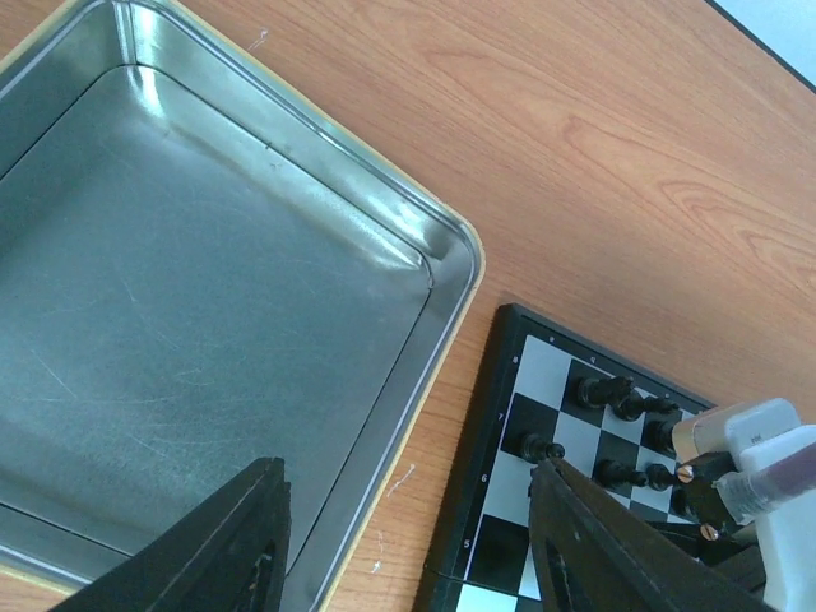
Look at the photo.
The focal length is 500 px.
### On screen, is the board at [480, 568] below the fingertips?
Yes.

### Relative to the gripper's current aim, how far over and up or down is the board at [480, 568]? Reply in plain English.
Needs 3.4 centimetres right and 14.4 centimetres down to point at the board.

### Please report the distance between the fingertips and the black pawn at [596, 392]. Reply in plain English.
Close to 20.6 centimetres.

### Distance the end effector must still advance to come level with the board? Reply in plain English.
About 9.4 centimetres, forward only.

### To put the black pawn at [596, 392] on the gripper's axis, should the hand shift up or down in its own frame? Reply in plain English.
For pointing at the black pawn at [596, 392], the required vertical shift in gripper coordinates is down.

